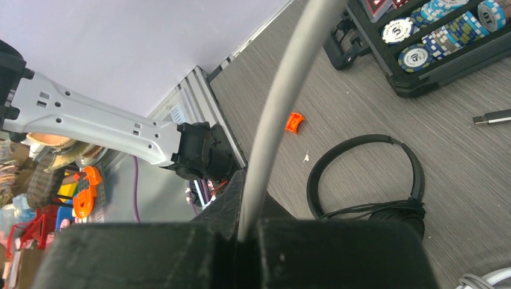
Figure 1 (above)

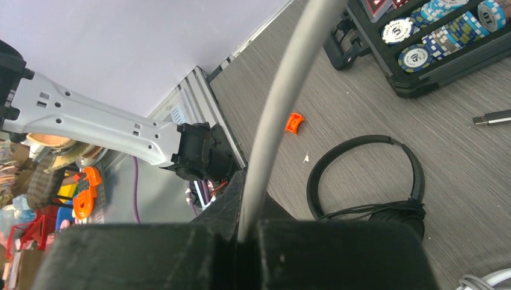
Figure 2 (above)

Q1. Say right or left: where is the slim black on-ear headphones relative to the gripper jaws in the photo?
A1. right

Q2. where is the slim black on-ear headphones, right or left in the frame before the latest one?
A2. right

